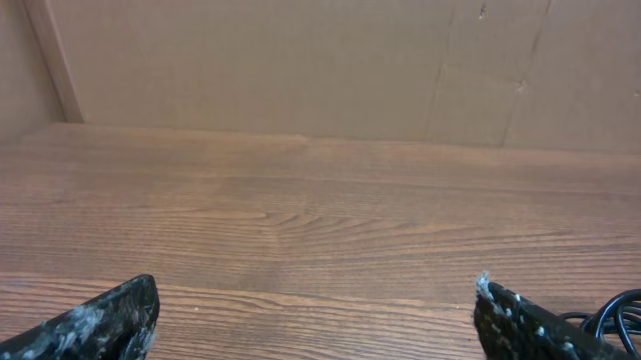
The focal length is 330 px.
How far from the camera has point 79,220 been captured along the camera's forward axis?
383 mm

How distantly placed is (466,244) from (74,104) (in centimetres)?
72.9

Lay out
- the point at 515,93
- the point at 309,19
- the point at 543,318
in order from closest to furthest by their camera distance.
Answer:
the point at 543,318
the point at 309,19
the point at 515,93

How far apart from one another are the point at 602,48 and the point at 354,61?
0.401m

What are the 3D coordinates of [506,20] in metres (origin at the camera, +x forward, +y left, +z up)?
(0.509, -0.292, 0.254)

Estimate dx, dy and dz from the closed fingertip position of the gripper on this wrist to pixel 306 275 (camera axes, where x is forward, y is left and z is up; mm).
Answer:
(226, 14, -60)

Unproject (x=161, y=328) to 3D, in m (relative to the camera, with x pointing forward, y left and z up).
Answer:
(0.267, 0.132, -0.122)

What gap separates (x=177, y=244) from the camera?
35.3 centimetres

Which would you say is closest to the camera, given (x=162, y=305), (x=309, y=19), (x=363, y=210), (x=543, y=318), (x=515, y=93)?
(x=543, y=318)

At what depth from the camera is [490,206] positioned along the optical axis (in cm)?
43.4

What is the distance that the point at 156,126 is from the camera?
2.092 ft

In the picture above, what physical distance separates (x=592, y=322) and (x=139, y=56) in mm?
701

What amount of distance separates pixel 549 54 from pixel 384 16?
0.923ft

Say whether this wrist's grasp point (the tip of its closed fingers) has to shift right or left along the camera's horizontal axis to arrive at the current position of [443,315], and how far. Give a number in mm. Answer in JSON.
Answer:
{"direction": "right", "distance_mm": 108}

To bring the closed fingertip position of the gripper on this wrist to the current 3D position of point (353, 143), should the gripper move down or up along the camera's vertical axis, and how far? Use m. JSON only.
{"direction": "up", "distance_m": 0.103}

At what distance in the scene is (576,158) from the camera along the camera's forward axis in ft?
1.887

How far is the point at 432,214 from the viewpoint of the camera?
41.6cm

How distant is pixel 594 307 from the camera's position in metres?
0.296

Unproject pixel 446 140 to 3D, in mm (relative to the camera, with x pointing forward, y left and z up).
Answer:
(618, -237, 77)

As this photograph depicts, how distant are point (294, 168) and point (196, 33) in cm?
28.8

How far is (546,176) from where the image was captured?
0.513 metres

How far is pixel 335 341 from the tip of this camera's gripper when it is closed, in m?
0.192

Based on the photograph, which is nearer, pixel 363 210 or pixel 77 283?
pixel 77 283

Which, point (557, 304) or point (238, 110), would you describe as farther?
point (238, 110)

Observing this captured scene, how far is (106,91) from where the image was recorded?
23.96 inches

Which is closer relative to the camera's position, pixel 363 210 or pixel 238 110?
pixel 363 210

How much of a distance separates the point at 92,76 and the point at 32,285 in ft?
1.450
